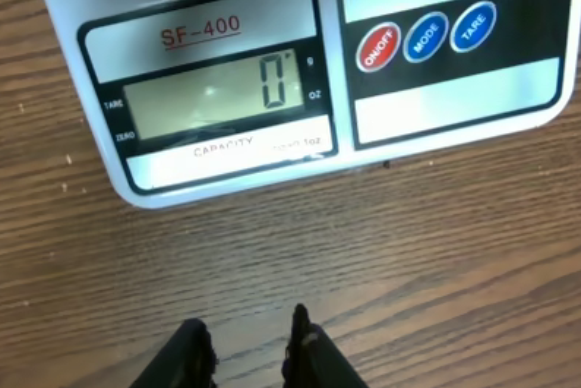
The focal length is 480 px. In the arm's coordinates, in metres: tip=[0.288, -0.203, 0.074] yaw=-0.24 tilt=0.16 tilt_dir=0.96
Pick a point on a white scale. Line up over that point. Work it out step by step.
White scale: at (452, 95)
Going straight down, the gripper lands at: (241, 201)
Gap right in the picture ~ 0.066 m
Gap up in the picture ~ 0.041 m
Picture right, in the arm's axes = (cos(yaw), sin(yaw)) = (cos(-0.24), sin(-0.24)) = (0.971, -0.238)
Picture up, in the arm's axes = (-sin(yaw), cos(yaw)) = (0.238, 0.971)
Move = gap right * picture right + gap up * picture up = 0.066 * (0.971, -0.238) + 0.041 * (0.238, 0.971) = (0.074, 0.024) m
Target = tip + move = (0.288, -0.203) + (0.074, 0.024) = (0.362, -0.179) m
Length of the move = sqrt(0.074**2 + 0.024**2) = 0.078 m
Lined up already (within 0.02 m)? 0.078 >= 0.02, so no
